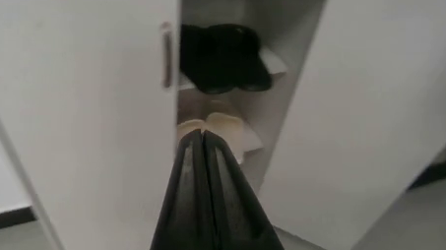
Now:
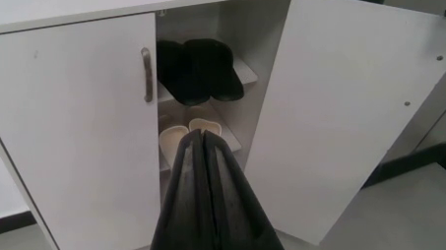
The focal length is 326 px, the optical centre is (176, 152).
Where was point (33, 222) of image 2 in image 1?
[36, 219]
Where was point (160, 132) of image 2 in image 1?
[178, 124]
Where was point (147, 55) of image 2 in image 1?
[168, 32]
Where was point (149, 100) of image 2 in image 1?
[167, 86]
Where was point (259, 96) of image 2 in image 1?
[288, 89]
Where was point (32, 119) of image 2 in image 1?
[34, 101]
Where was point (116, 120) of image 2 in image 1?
[130, 107]
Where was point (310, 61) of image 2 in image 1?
[353, 48]
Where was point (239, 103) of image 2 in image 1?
[265, 96]
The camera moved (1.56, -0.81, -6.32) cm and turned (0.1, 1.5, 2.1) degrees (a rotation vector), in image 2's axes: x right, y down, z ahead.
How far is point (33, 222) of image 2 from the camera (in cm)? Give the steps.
In image 1: (36, 219)
Lens distortion: small
Corrected for the turn = (36, 219) rotated by (-0.1, -1.5, -2.1) degrees = (28, 226)
Shift in x = 28 - 33 = -5 px, too small to triangulate
Depth ≈ 101.3 cm
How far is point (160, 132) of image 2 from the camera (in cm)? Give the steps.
In image 1: (178, 124)
Lens distortion: small
Corrected for the turn = (178, 124) rotated by (-0.1, -1.5, -2.1) degrees = (168, 125)
Shift in x = 168 - 160 = 8 px, too small to triangulate
Depth ≈ 78.3 cm
